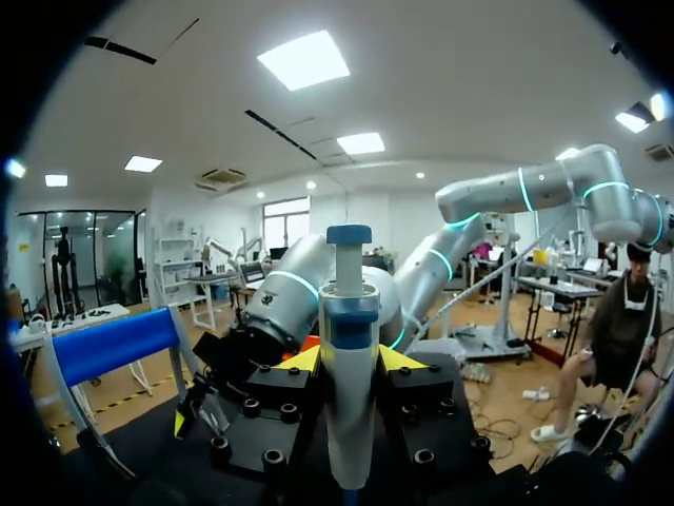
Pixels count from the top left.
1. How do the spot at (342, 195) and the spot at (536, 297) compare, which is closer to the camera?
spot at (536, 297)
2. The spot at (410, 230) or the spot at (274, 207), farther from camera?
spot at (274, 207)
3. How much distance separates the camera from the spot at (283, 82) in meters? Digits only.
1.41
4. What is the depth value of the spot at (527, 353) in meters? Digits only.
1.54
5. Camera-to-spot at (213, 104) range in meters? Digits only.
1.50
6. What's the 3D distance the spot at (274, 207) to the spot at (213, 104) in meters? Digits only.
4.59
7. What's the straight distance from the spot at (527, 353) over to the spot at (342, 195) in meters? Digits only.
5.06
